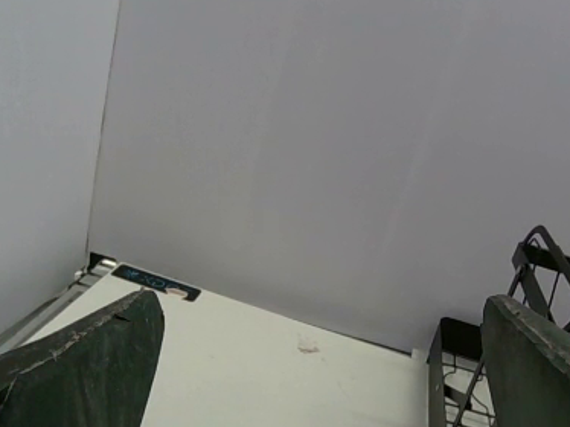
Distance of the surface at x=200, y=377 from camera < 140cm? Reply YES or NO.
YES
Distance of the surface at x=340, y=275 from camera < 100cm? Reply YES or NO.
YES
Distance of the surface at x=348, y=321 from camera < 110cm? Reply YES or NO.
YES
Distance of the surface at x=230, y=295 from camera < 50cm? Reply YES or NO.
NO
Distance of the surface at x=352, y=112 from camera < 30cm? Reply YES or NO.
NO
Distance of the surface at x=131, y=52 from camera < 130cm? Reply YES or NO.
YES
